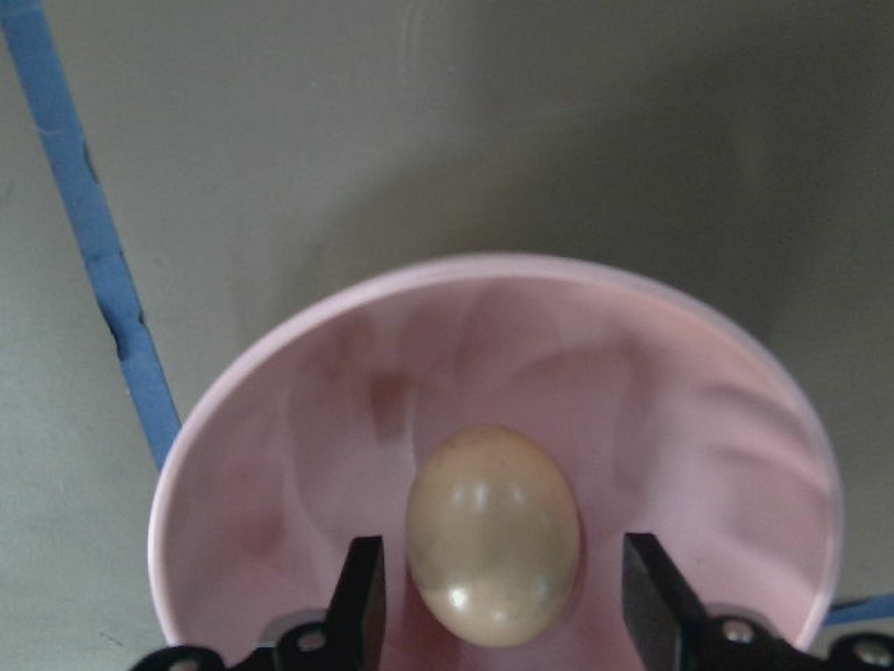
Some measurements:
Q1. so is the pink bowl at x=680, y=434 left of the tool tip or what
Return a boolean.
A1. False

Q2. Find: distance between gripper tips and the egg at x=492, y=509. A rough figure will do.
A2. Around 3 cm

